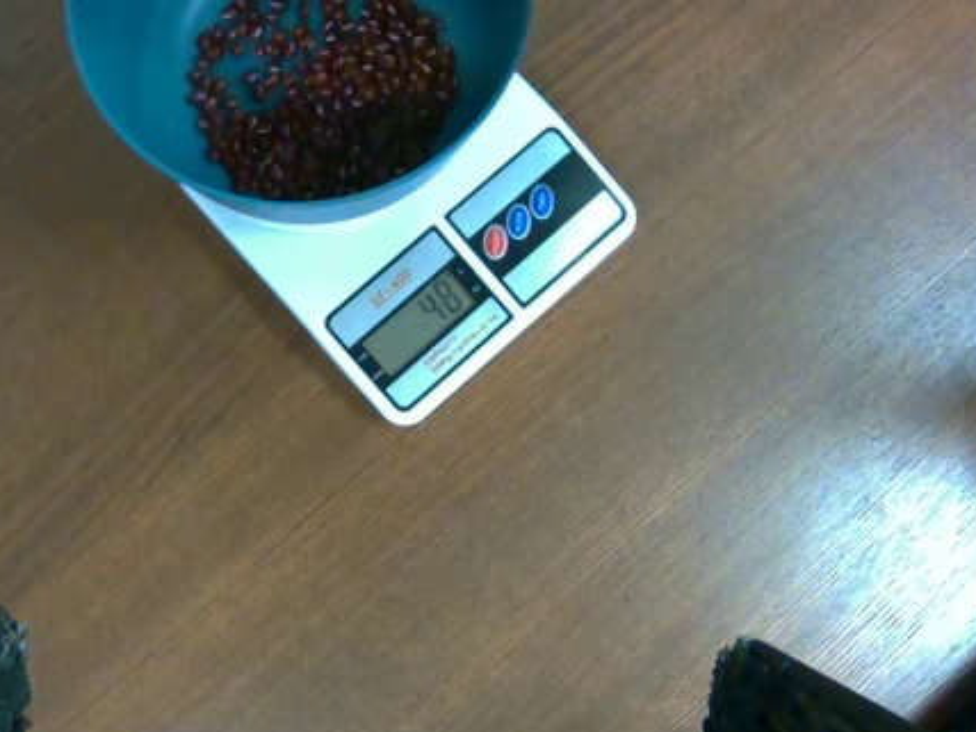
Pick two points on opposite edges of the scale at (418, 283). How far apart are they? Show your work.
Physical size ≈ 15.3 cm
Edge pixels: (294, 313), (541, 97)
Apparent size = √((541 − 294)² + (313 − 97)²) = 328 px
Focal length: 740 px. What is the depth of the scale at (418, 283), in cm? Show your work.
Distance from the camera = focal length × physical size / apparent size = 740 × 15.3 / 328 = 34.5 cm
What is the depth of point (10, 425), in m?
0.350
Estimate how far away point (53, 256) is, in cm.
35.9
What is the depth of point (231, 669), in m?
0.336
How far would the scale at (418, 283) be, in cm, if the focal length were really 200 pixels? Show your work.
Distance from the camera = focal length × physical size / apparent size = 200 × 15.3 / 328 = 9.3 cm
